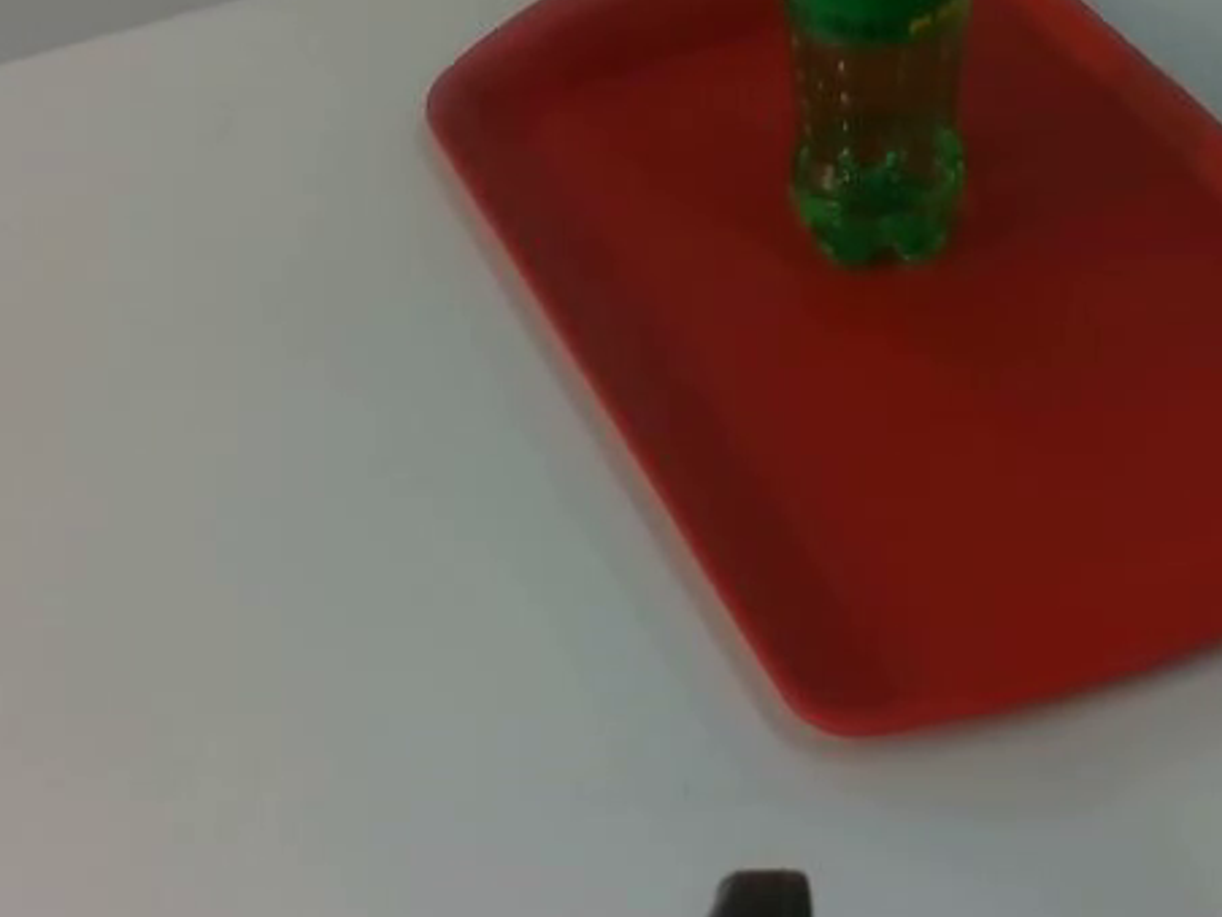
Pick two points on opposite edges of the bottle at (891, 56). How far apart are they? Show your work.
Actual size ≈ 5.3 cm
Edge pixels: (793, 56), (961, 56)
Apparent size = 961 - 793 = 168 px
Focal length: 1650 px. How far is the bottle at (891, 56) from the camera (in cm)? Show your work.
Depth = focal length · actual size / apparent size = 1650 · 5.3 / 168 = 52.1 cm
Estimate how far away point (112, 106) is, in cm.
65.9
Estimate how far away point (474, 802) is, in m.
0.451
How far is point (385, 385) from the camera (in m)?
0.555
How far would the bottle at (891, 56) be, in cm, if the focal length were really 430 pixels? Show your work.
Depth = focal length · actual size / apparent size = 430 · 5.3 / 168 = 13.6 cm
